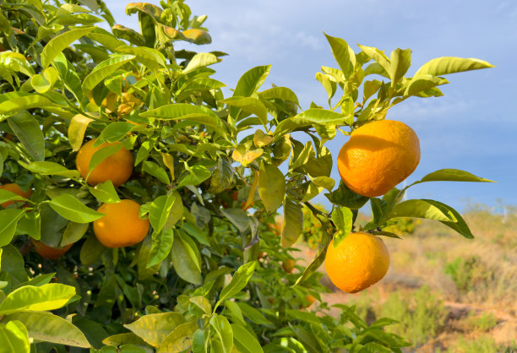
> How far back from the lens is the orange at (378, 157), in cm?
56.6 cm
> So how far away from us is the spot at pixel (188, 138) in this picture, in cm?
69.6 cm
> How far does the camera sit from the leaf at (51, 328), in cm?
50.9 cm
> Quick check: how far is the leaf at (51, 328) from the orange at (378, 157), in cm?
31.5 cm
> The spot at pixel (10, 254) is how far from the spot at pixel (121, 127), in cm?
17.9 cm
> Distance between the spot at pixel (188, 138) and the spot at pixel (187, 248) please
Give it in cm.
12.4 cm
